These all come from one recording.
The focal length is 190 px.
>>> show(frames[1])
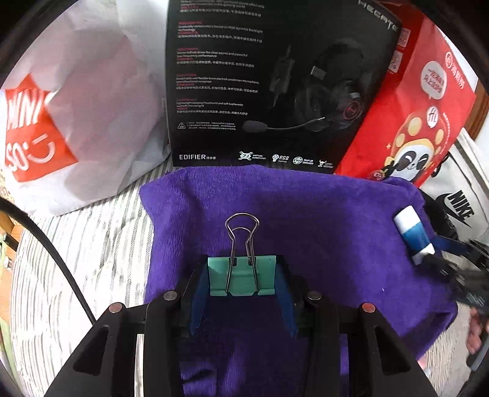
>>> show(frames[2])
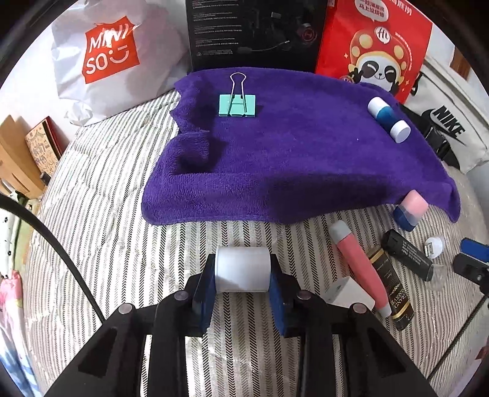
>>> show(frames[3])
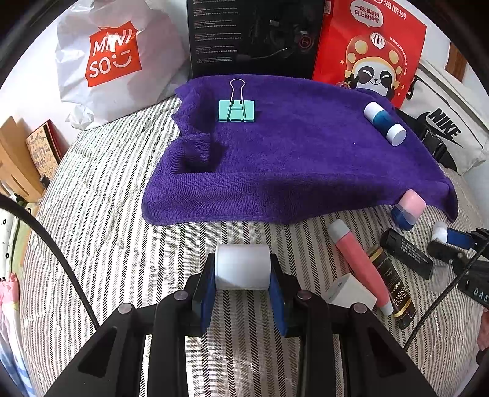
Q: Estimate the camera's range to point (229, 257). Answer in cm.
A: approximately 10.0 cm
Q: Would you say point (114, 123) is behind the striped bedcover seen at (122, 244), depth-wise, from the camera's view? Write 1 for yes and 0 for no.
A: 1
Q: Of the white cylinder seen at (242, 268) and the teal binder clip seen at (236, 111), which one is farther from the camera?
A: the teal binder clip
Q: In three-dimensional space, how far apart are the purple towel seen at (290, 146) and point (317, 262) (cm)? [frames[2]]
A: approximately 11.1 cm
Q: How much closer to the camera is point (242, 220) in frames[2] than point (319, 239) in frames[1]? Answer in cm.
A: 2.7 cm
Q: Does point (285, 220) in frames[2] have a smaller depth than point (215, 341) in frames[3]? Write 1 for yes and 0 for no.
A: 0
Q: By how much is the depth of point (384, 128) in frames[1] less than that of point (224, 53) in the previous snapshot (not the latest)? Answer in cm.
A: 6.3 cm
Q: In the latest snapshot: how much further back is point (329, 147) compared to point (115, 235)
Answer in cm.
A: approximately 5.0 cm
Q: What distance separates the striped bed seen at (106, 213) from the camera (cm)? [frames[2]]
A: approximately 14.3 cm
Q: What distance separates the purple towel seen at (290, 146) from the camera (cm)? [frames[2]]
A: approximately 17.2 cm
